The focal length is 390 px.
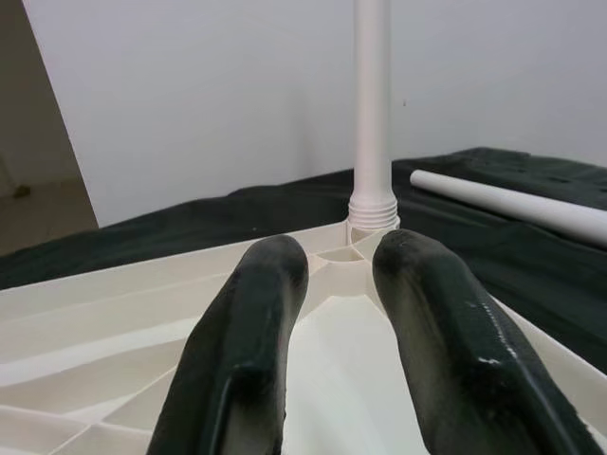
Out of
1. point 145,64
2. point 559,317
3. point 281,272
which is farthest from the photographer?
point 145,64

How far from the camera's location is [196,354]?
61 millimetres

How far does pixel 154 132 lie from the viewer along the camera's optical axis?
0.508 meters

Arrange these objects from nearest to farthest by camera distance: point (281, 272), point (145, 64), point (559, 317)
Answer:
1. point (281, 272)
2. point (559, 317)
3. point (145, 64)

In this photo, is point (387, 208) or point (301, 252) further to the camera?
point (387, 208)

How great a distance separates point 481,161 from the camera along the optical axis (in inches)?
27.59

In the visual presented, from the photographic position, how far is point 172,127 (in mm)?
514

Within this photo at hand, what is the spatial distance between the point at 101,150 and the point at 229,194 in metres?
0.175

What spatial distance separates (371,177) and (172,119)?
290 mm

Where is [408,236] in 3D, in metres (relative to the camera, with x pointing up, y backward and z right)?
(-0.003, -0.093, 0.024)

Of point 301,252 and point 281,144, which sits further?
point 281,144

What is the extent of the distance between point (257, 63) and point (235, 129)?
9.4cm

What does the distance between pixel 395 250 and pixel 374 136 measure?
29.8 centimetres

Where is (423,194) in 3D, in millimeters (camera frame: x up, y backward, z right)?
(47, -590, 179)

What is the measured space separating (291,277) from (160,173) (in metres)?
0.487

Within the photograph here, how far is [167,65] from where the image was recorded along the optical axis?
1.628 ft

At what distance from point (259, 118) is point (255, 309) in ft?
1.690

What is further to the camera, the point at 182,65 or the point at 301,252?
the point at 182,65

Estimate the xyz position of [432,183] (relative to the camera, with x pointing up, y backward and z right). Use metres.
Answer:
(0.064, -0.584, 0.190)

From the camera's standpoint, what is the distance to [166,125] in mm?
512

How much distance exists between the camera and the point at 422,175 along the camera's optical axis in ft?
2.010

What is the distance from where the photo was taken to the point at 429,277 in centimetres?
7.1

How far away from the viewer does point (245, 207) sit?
1.828 feet
